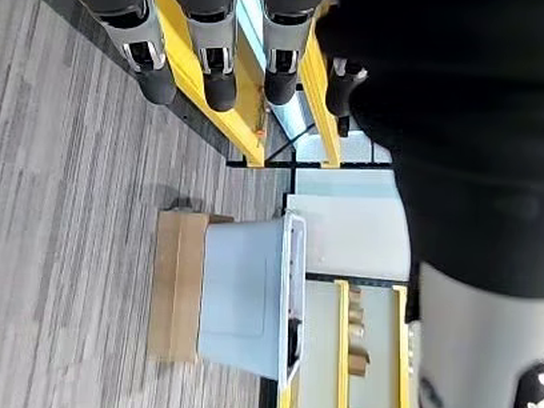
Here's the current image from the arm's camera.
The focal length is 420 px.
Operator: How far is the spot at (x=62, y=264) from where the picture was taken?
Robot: 80.1 cm
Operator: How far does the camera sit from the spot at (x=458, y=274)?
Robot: 6.5 cm
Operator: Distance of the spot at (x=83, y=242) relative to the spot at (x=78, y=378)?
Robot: 29.2 cm
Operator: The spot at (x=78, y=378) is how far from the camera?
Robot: 87.8 cm
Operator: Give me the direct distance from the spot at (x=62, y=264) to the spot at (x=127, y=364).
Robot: 37.7 cm
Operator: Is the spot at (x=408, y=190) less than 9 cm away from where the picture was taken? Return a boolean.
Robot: true
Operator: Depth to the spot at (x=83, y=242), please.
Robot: 85.6 cm
